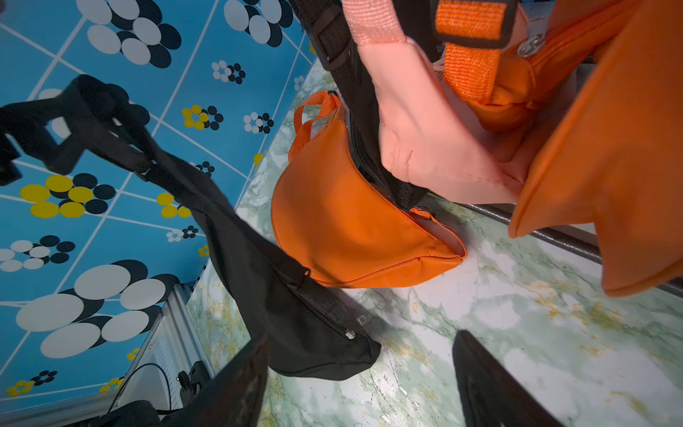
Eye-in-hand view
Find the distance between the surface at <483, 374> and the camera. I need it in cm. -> 7.0 centimetres.
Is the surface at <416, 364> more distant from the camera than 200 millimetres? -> Yes.
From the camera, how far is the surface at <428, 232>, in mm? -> 282 millimetres.
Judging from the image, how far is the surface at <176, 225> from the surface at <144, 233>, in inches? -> 2.2 inches.
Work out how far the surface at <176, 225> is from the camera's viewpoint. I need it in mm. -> 550 millimetres.
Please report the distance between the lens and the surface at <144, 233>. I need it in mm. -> 514 millimetres.
